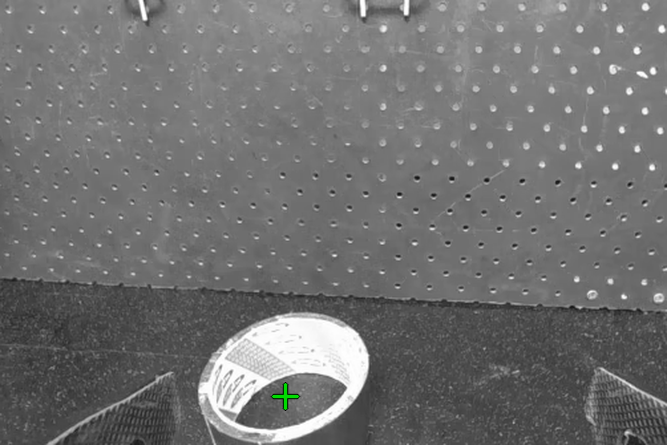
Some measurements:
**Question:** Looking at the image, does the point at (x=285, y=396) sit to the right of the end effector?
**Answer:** no

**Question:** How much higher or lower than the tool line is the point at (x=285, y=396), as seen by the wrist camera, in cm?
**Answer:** 14.5 cm down

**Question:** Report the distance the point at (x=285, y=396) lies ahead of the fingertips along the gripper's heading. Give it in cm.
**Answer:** 12.5 cm

